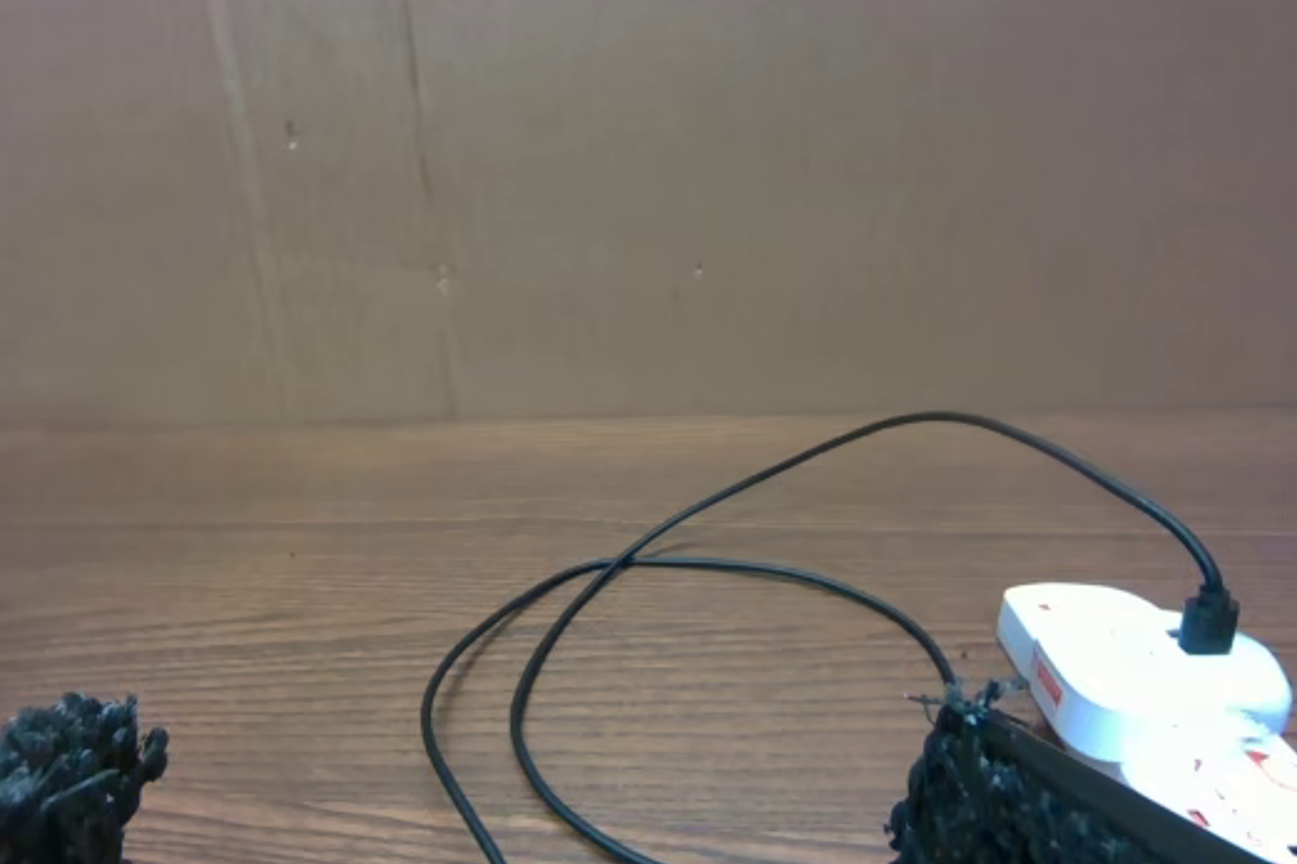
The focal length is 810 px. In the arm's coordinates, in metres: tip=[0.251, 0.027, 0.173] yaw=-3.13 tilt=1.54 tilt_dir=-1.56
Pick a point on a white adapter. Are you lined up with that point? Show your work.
White adapter: at (1166, 713)
Spot straight below the gripper: below the image
Offset right in the image ≈ 0.198 m
Offset up in the image ≈ 0.129 m
Image right, in the arm's axes = (cos(yaw), sin(yaw)) = (cos(-3.13), sin(-3.13)) = (-1.000, -0.012)
Image up, in the arm's axes = (-sin(yaw), cos(yaw)) = (0.012, -1.000)
Move = offset right × image right + offset up × image up = 0.198 × (-1.000, -0.012) + 0.129 × (0.012, -1.000) = (-0.196, -0.131) m
New position = tip + move = (0.251, 0.027) + (-0.196, -0.131) = (0.055, -0.104) m
Distance to move = √((-0.196)² + (-0.131)²) = 0.236 m
Lined up (within 0.02 m)? 0.236 ≥ 0.02, so no
